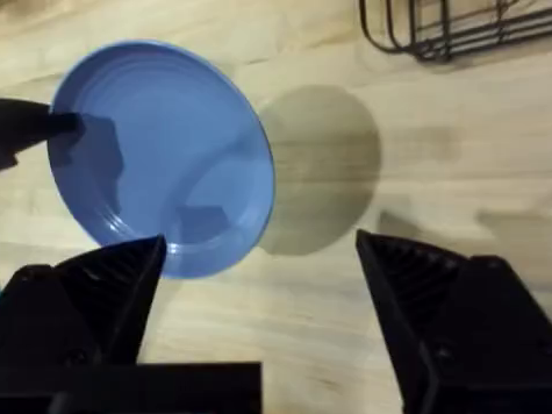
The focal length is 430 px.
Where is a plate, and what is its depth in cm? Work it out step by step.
Position in the image: (163, 157)
Endpoints: (53, 102), (271, 211)
Apparent size = sqrt((271 - 53)^2 + (211 - 102)^2) = 244 px
True size: about 17.4 cm
Distance = focal length * true size / apparent size = 430 * 17.4 / 244 = 30.7 cm
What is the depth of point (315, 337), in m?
0.429
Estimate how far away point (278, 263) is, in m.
0.453
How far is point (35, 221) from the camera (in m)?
0.704
